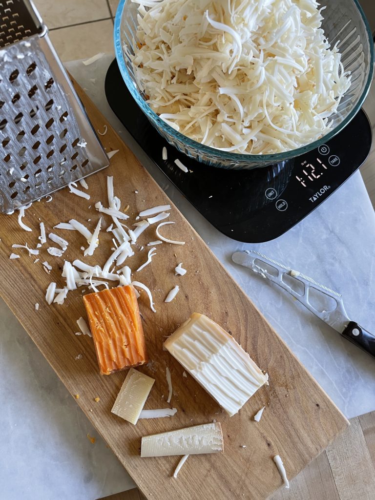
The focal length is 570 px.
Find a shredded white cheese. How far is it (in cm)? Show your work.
Location: (93, 240)
Edges: (85, 256), (101, 217)
Size in the image = √((101 - 85)² + (256 - 217)²) = 42 px
Actual size ≈ 3.9 cm
Depth = focal length · actual size / size in the image = 570 · 3.9 / 42 = 52.9 cm
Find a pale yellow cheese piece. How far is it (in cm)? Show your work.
Location: (216, 361)
Edges: (181, 325), (250, 396)
Size in the image = √((250 - 181)² + (396 - 325)²) = 99 px
Actual size ≈ 8.7 cm
Depth = focal length · actual size / size in the image = 570 · 8.7 / 99 = 50.1 cm
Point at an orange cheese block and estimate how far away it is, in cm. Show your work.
Location: (116, 328)
Edges: (108, 290), (123, 368)
Size in the image = √((123 - 108)² + (368 - 290)²) = 79 px
Actual size ≈ 6.9 cm
Depth = focal length · actual size / size in the image = 570 · 6.9 / 79 = 49.8 cm
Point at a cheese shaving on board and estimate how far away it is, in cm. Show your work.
Location: (169, 384)
Edges: (167, 366), (170, 402)
Size in the image = √((170 - 167)² + (402 - 366)²) = 36 px
Actual size ≈ 3.2 cm
Depth = focal length · actual size / size in the image = 570 · 3.2 / 36 = 50.7 cm
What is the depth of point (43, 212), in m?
0.526
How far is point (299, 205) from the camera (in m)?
0.541
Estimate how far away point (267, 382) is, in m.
0.514
